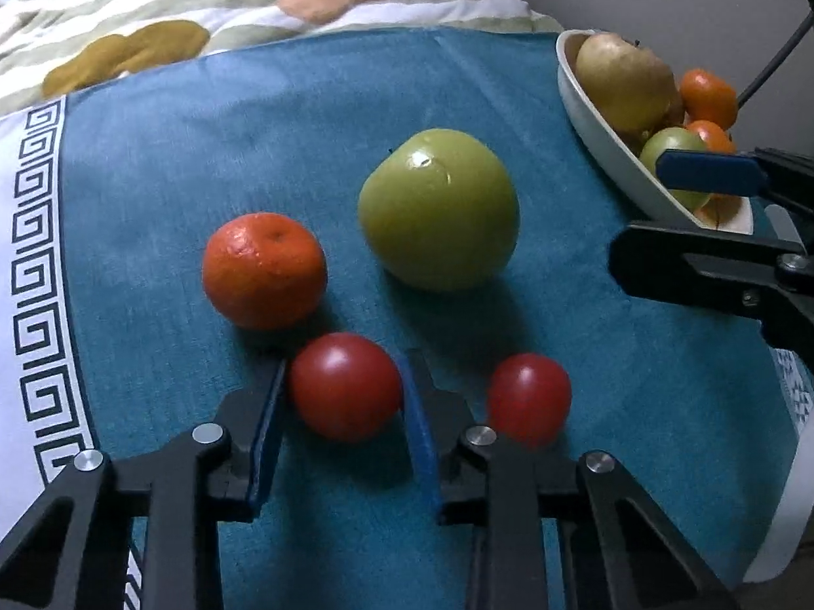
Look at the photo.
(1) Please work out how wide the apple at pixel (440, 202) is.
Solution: 5.0 centimetres
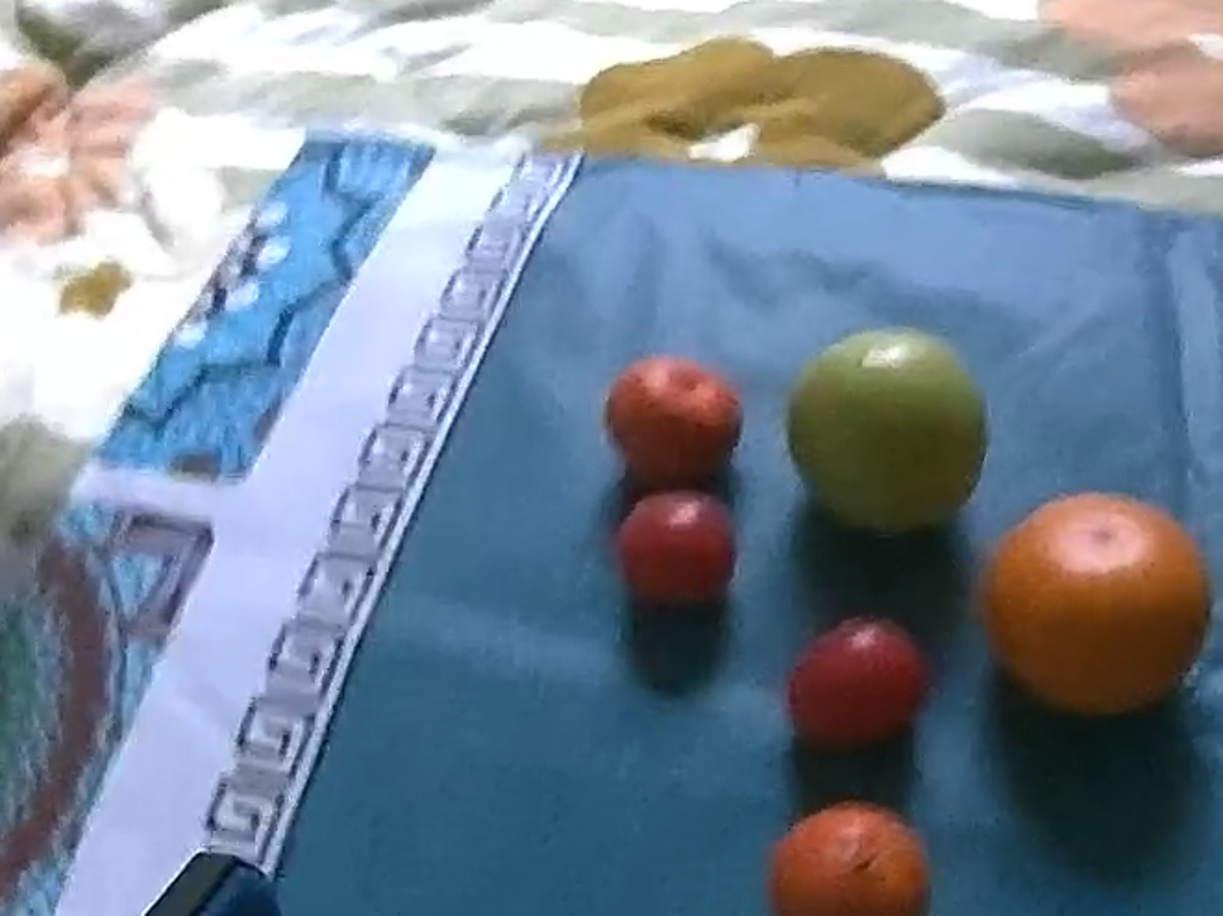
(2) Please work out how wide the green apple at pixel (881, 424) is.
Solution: 5.2 centimetres
